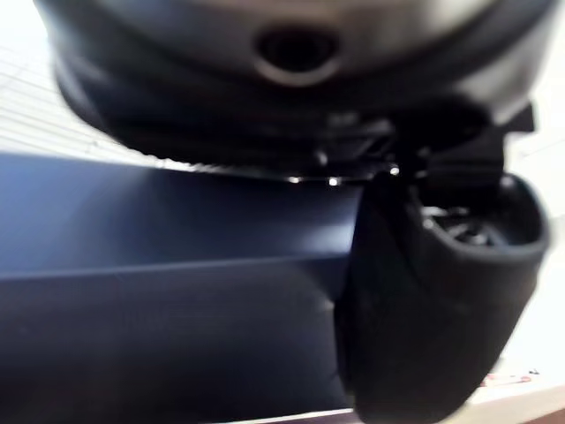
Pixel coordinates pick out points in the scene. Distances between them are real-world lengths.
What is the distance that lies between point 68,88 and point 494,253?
7.4 cm

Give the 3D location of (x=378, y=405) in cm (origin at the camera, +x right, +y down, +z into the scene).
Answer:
(2.1, 4.3, 6.5)

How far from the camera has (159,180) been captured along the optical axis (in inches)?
2.58

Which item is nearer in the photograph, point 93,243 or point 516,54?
point 516,54

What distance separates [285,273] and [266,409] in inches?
2.45

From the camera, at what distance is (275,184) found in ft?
0.245

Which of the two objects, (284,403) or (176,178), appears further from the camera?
(284,403)

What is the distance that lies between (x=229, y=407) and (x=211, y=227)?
69mm

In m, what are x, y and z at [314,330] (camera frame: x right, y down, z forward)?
(0.006, 0.029, 0.074)

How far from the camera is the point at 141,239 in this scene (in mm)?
61

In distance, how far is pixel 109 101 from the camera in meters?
0.043

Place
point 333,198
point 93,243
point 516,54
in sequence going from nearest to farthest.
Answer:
point 516,54 < point 93,243 < point 333,198

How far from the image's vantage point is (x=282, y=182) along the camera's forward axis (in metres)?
0.075

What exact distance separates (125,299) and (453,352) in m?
0.071

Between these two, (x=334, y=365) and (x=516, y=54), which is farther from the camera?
(x=334, y=365)

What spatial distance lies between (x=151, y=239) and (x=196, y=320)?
24 mm

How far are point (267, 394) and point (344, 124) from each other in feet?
0.294

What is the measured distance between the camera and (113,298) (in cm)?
6.1

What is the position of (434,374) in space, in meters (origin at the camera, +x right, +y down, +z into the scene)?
(0.030, 0.031, 0.055)

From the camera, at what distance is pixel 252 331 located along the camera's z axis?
73mm

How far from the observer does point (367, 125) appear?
4.4cm

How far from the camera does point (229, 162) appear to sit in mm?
53

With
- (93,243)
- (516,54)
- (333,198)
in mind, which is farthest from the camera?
(333,198)
